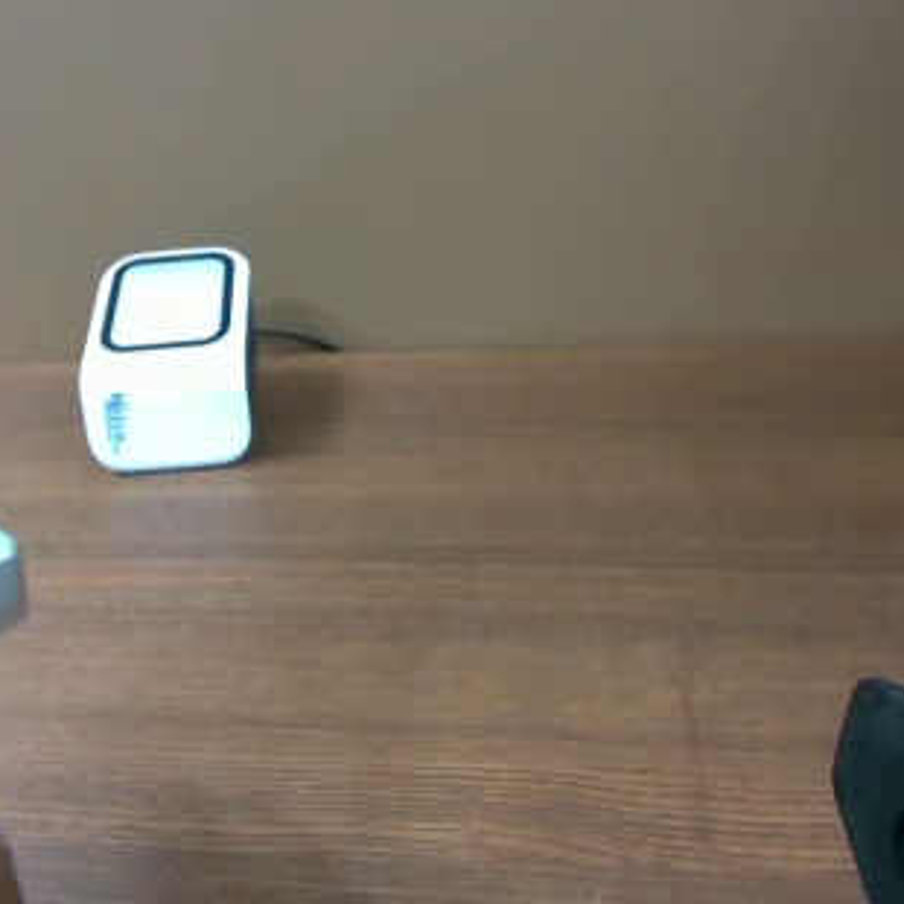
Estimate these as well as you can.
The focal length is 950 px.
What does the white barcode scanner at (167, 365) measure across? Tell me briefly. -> Best guess: 9.2 centimeters.
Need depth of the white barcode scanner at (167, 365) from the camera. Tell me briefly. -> That's 50.2 centimeters.
